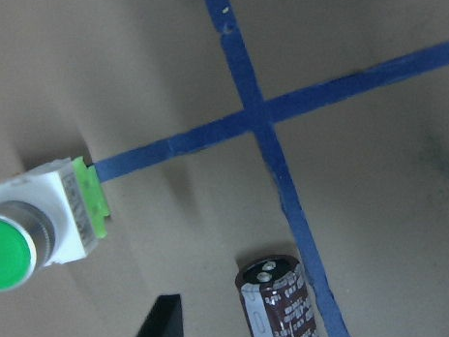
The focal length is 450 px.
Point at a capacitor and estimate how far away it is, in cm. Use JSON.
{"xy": [276, 302], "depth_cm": 18.7}
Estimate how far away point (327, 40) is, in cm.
19.6
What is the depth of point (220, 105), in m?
0.200
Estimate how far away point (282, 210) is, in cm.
21.0
